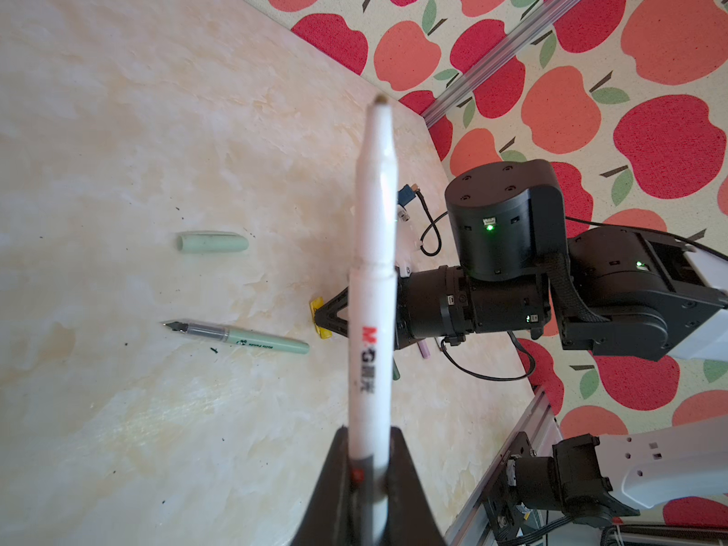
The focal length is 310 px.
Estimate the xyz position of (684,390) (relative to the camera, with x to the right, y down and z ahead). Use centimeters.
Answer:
(60.5, 20.7, 57.4)

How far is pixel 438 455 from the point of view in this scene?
1.273ft

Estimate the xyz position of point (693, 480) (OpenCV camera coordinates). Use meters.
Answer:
(0.336, 0.198, 0.312)

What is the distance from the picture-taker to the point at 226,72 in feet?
1.200

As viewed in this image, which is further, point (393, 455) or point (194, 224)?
point (194, 224)

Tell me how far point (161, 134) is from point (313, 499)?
1.055 ft

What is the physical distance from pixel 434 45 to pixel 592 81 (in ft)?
1.129

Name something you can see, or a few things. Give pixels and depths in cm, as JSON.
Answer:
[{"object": "white pen", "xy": [374, 265], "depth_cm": 6.1}]

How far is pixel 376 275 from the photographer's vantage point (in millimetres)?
62

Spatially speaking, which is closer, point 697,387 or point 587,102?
point 697,387

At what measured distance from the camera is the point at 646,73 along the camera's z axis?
1.910ft

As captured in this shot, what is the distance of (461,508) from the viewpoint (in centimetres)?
38.4

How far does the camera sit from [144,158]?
0.262 m

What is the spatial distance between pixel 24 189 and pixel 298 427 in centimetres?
25.3

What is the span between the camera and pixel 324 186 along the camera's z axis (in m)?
0.421

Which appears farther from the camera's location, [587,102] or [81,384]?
[587,102]

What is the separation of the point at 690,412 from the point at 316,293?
0.738 meters

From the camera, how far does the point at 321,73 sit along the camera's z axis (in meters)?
0.524
